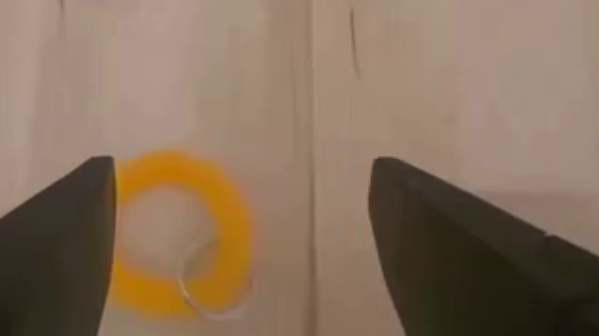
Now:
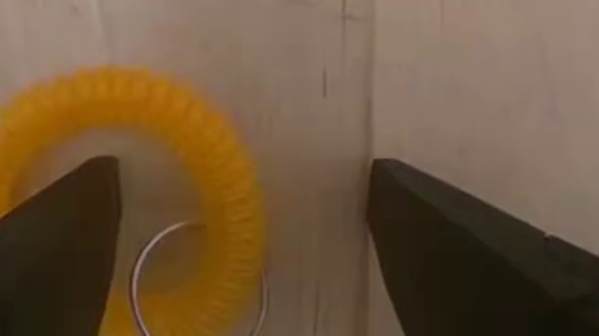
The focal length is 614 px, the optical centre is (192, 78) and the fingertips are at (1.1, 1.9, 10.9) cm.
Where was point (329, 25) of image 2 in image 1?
[288, 134]
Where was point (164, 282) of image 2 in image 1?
[195, 274]
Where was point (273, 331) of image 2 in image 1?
[260, 298]
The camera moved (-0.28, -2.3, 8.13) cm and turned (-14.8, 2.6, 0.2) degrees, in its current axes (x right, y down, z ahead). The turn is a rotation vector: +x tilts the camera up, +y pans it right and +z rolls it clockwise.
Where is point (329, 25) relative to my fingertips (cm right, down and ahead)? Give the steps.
In image 1: (288, 134)
Lens distortion: small
Without the rotation = (288, 134) rotated by (14.8, -2.6, -0.2) degrees = (260, -26)
Shift in x = 260 - 329 = -69 px
Pixels from centre = 260 - 192 = 68 px
Depth = (focal length * move right - pixels from centre * move ahead) / shift = (614 * (-0.28) - 68 * 8.13) / (-69) = (-171.92 - 552.84) / (-69) = -724.76 / (-69) = 10.5 cm
Right of the camera = (x - centre x) * depth / focal length = (329 - 192) * 10.5 / 614 = 2.3 cm
Down from the camera = (y - centre y) * depth / focal length = (25 - 78) * 10.5 / 614 = -0.9 cm
From the fingertips = (right, down, depth) - fingertips = (2.3, -0.9, 10.5) - (1.1, 1.9, 10.9) = (1.2, -2.8, -0.4) cm
Between the fingers? no
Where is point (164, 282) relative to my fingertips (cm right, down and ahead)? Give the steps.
In image 1: (195, 274)
Lens distortion: small
Without the rotation = (195, 274) rotated by (14.8, -2.6, -0.2) degrees = (168, 109)
Shift in y = 109 - 282 = -173 px
Pixels from centre = 109 - 78 = 31 px
Depth = (focal length * move down - pixels from centre * move ahead) / shift = (614 * (-2.3) - 31 * 8.13) / (-173) = (-1412.2 - 252.03) / (-173) = -1664.23 / (-173) = 9.6 cm
Right of the camera = (x - centre x) * depth / focal length = (164 - 192) * 9.6 / 614 = -0.4 cm
Down from the camera = (y - centre y) * depth / focal length = (282 - 78) * 9.6 / 614 = 3.2 cm
From the fingertips = (right, down, depth) - fingertips = (-0.4, 3.2, 9.6) - (1.1, 1.9, 10.9) = (-1.5, 1.3, -1.3) cm
Between the fingers? yes
